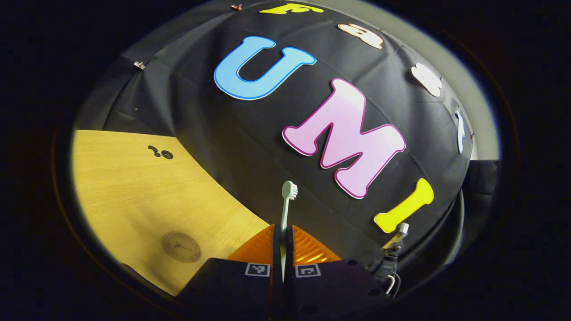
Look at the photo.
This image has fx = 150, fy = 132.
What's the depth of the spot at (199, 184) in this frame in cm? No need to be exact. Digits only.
44

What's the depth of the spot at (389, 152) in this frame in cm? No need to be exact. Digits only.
39

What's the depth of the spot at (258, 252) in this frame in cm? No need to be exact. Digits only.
8

